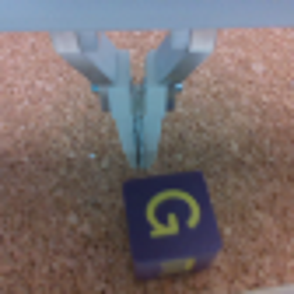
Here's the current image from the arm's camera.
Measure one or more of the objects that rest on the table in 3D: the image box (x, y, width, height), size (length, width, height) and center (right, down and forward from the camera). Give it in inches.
purple letter block: [122, 172, 98, 104]; [1.4, 1.4, 1.4]; [0.4, 1.4, 6.3] in

